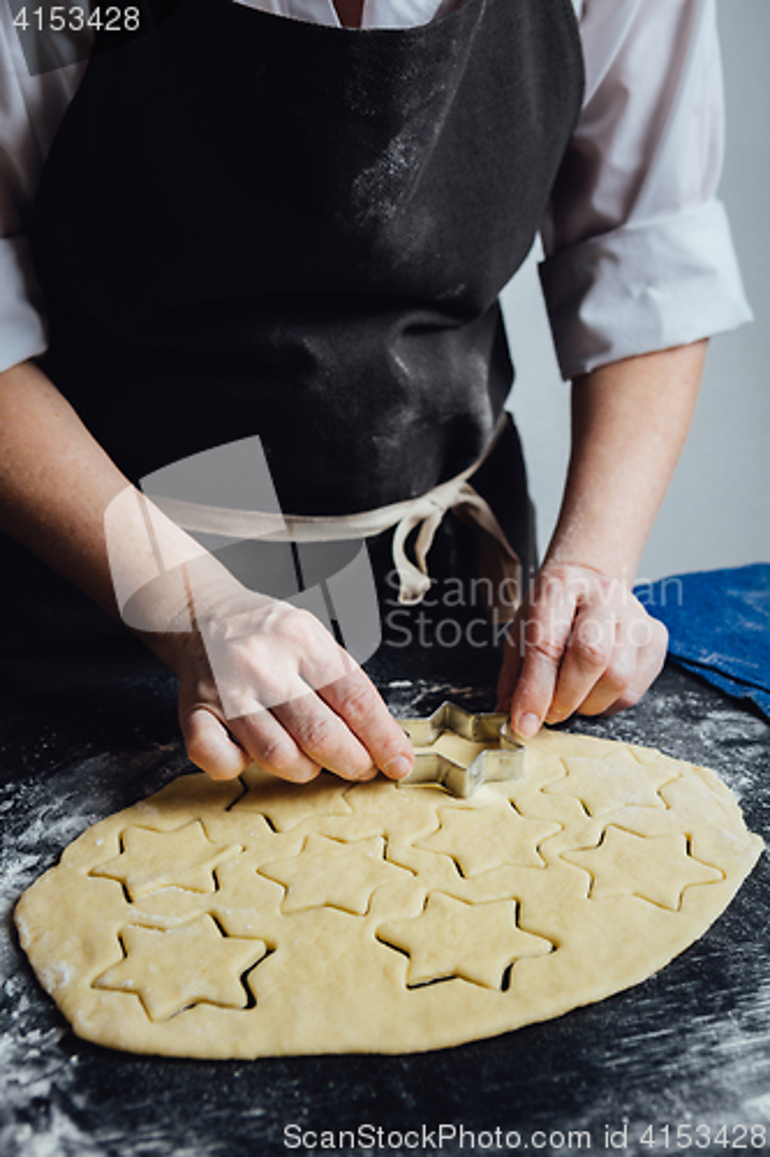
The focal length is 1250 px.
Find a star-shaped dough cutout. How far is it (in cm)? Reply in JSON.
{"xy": [461, 940], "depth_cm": 61.0}
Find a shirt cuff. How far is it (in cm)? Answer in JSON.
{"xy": [643, 290], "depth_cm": 89.7}
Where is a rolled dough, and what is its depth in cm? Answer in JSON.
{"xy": [385, 905], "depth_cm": 63.3}
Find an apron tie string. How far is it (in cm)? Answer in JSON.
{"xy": [380, 521], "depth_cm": 85.3}
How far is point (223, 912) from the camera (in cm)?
63.2
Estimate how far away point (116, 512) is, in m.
0.734
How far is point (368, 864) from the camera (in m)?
0.665
